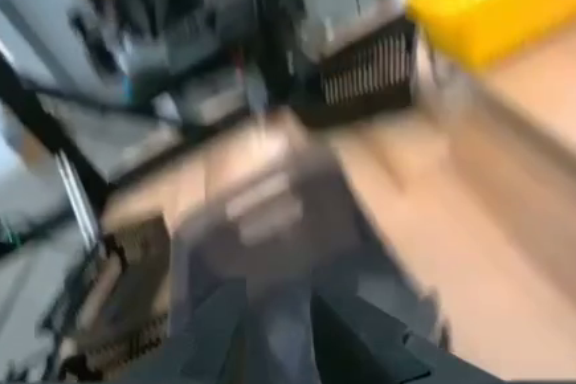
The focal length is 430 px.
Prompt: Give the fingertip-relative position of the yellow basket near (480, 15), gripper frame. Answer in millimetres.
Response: right: 195 millimeters / up: 90 millimeters / forward: 311 millimeters

